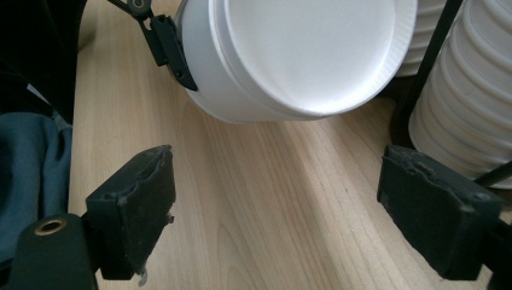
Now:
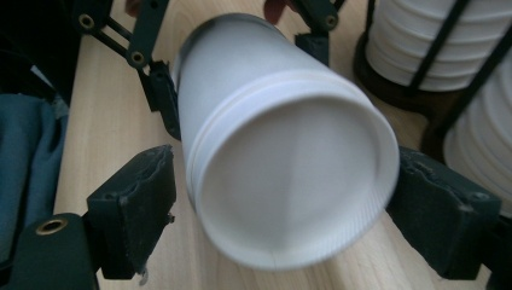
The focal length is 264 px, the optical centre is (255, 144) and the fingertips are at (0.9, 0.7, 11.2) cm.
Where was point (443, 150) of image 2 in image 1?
[409, 129]
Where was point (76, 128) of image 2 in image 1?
[80, 137]
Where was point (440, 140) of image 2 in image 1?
[406, 121]
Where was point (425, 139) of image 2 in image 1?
[393, 120]
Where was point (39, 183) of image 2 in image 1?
[51, 187]
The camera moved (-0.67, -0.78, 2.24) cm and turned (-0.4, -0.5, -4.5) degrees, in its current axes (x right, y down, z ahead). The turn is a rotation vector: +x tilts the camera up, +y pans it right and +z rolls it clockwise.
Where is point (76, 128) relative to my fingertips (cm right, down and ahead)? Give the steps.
Match in image 1: (80, 137)
Lens distortion: small
Without the rotation = (80, 137) rotated by (0.4, 0.5, 4.5) degrees = (84, 122)
Parallax in x = 84 - 76 = 8 px, too small to triangulate
Depth by eye ≈ 24.5 cm
Right of the camera ≈ -16.8 cm
Down from the camera ≈ -1.5 cm
Offset = (right, down, depth) - fingertips = (-16.8, -1.5, 24.5) - (0.9, 0.7, 11.2) = (-17.7, -2.2, 13.3) cm
Would closing now pinch that exact spot? no
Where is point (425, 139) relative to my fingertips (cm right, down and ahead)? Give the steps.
Match in image 1: (393, 120)
Lens distortion: small
Without the rotation = (393, 120) rotated by (0.4, 0.5, 4.5) degrees = (398, 129)
Parallax in x = 398 - 425 = -27 px
Pixels from centre = 398 - 255 = 143 px
Depth = (focal length · move right - pixels from centre · move ahead) / parallax = (264 · (-0.67) - 143 · 2.24) / (-27) = (-176.88 - 320.32) / (-27) = -497.2 / (-27) = 18.4 cm
Right of the camera ≈ 12.0 cm
Down from the camera ≈ -0.4 cm
Offset = (right, down, depth) - fingertips = (12.0, -0.4, 18.4) - (0.9, 0.7, 11.2) = (11.1, -1.1, 7.2) cm
Would closing now pinch that exact spot? no
